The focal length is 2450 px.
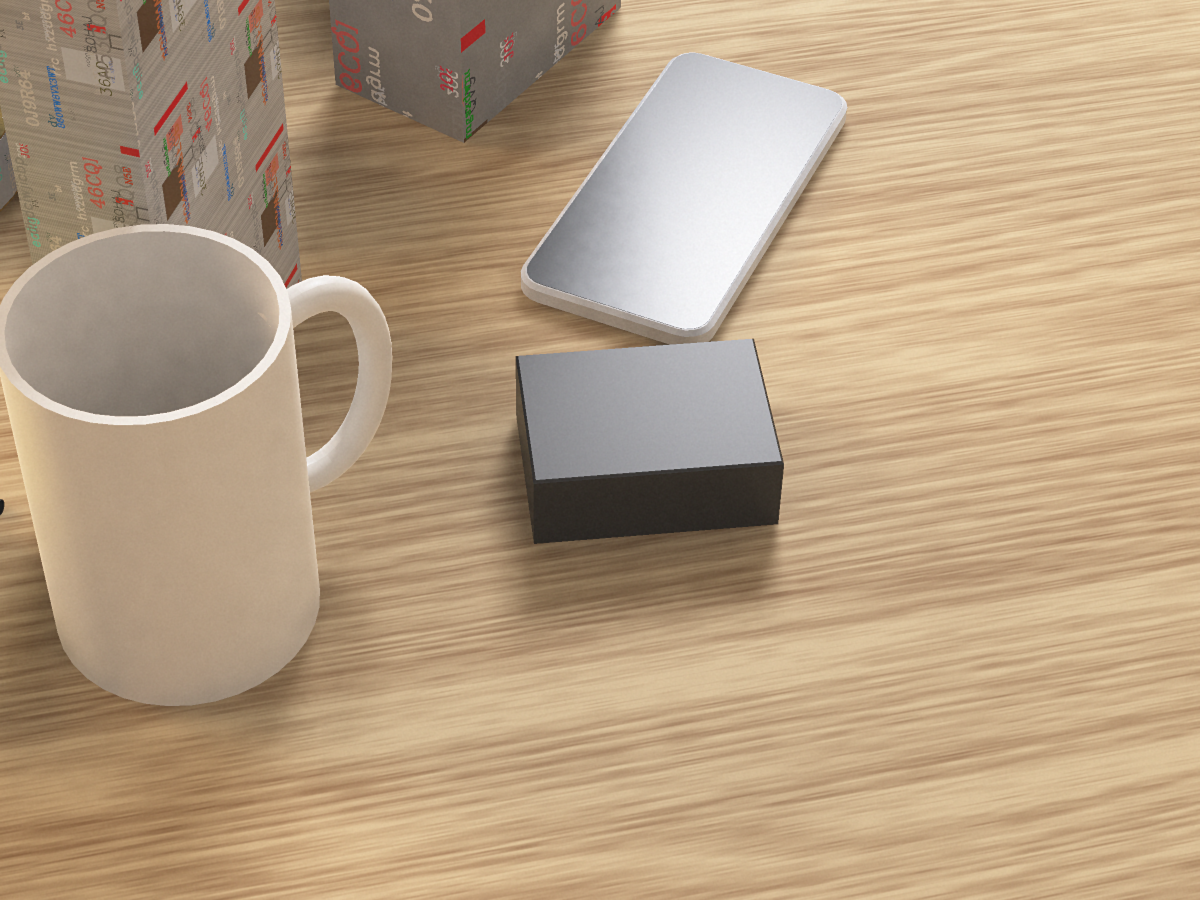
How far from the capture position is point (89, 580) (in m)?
0.67

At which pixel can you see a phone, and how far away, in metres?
(685, 200), 0.844 metres

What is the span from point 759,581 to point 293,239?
0.630ft

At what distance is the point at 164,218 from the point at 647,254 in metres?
0.20

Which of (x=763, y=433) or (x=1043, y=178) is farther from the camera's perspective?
(x=1043, y=178)

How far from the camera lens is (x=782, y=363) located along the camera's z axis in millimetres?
800

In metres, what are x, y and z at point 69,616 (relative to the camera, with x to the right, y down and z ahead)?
(-0.149, 0.047, 0.688)

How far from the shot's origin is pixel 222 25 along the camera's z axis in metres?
0.70

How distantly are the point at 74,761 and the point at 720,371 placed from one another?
0.745ft

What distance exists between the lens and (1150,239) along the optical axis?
0.85 m

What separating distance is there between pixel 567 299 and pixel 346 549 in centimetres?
12.5

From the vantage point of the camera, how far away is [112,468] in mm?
628

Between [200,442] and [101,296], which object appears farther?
[101,296]

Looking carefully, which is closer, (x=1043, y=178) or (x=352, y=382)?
(x=352, y=382)

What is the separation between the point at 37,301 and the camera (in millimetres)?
661

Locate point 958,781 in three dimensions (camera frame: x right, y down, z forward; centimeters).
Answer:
(10.0, 9.3, 68.4)

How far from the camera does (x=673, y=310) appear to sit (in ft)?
2.64

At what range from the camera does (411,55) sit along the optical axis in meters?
0.86

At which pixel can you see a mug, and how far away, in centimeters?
(185,491), 63.7 centimeters
